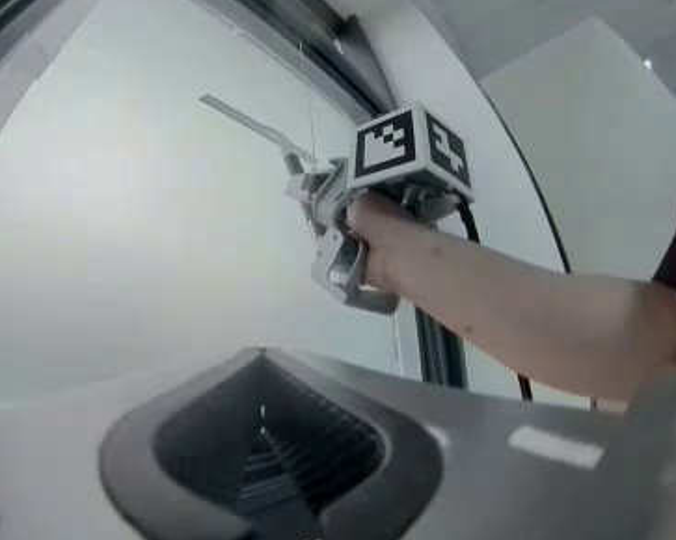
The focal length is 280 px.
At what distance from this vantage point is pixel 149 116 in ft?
0.830

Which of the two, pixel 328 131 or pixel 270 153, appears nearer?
pixel 270 153

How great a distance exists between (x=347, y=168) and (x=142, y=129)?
24.3 cm

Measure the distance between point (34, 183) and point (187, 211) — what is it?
16.1 centimetres

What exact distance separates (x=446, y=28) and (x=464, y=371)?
1.630 meters

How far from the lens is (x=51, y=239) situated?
157mm

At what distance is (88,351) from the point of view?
17.2 cm

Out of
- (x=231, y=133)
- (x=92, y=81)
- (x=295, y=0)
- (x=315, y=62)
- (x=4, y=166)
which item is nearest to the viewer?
(x=4, y=166)

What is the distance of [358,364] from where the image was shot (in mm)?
486

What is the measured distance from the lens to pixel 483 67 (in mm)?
1646

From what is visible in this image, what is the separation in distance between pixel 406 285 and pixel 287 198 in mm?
280

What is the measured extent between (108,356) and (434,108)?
0.932 metres

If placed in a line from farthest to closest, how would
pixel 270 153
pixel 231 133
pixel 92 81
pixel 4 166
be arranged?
pixel 270 153 > pixel 231 133 > pixel 92 81 > pixel 4 166

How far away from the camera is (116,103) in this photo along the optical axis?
21.6 cm

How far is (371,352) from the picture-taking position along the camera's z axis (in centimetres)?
53.0

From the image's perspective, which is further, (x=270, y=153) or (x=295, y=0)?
(x=295, y=0)

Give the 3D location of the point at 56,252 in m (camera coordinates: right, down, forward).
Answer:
(-0.228, -0.005, 0.160)

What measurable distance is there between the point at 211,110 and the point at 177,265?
0.812 ft

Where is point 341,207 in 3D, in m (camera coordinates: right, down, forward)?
(0.004, -0.050, 0.227)

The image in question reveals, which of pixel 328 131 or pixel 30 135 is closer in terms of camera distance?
pixel 30 135

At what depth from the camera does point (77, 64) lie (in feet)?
0.569

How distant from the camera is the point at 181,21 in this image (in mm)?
317

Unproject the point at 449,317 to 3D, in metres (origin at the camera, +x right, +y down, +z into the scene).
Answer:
(0.081, 0.035, 0.209)
